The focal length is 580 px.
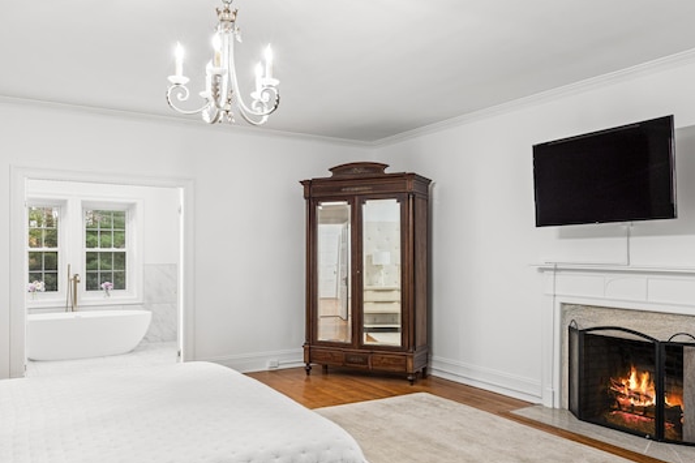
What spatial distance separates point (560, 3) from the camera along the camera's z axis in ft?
9.62

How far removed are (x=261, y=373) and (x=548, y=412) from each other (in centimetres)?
286

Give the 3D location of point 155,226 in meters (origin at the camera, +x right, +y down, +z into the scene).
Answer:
(-2.63, -0.07, 8.06)

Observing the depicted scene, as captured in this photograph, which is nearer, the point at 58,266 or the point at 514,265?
the point at 514,265

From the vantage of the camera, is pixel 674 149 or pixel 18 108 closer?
pixel 674 149

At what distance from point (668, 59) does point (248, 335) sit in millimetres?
4405

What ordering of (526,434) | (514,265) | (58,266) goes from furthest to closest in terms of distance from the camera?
(58,266), (514,265), (526,434)

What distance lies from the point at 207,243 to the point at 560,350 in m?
3.41

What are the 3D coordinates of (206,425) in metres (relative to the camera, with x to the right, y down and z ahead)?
(-0.50, 0.69, 2.06)

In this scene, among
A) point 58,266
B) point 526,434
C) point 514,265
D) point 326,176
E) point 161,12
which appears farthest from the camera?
point 58,266

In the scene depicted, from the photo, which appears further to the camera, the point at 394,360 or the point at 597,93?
the point at 394,360

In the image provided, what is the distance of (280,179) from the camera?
20.2 ft

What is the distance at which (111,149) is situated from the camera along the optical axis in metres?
5.32

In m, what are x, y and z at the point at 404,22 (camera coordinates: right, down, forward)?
(0.32, -1.16, 3.23)

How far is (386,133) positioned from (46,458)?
4899 millimetres

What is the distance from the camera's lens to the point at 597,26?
3219mm

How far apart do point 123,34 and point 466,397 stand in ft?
12.1

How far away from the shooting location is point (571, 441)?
141 inches

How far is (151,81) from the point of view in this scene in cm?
442

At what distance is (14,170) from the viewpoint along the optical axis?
494cm

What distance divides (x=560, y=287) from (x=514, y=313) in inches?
22.9

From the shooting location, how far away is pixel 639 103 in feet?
12.9

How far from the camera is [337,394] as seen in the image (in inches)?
194
